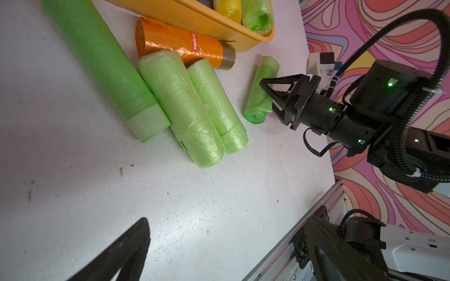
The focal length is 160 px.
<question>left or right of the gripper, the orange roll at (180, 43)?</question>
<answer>Looks like left.</answer>
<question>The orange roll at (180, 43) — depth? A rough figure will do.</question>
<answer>8 inches, roughly.</answer>
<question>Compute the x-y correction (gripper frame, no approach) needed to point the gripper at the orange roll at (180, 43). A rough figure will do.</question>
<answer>Go 2 inches left and 4 inches up.</answer>
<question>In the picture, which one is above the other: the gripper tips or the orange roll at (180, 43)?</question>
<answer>The orange roll at (180, 43) appears above the gripper tips in the picture.</answer>
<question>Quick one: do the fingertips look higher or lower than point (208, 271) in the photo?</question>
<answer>The fingertips are higher in the photo.</answer>
